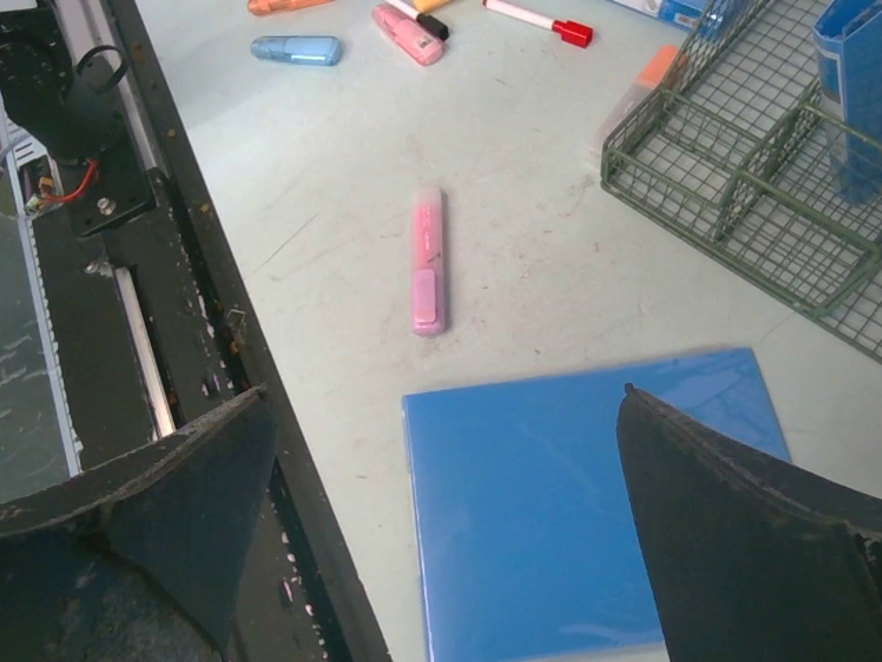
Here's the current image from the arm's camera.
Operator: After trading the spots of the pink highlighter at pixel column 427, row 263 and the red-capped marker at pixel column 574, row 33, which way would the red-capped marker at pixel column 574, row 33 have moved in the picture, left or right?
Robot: left
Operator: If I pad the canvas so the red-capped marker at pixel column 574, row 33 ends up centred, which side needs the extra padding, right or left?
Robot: right
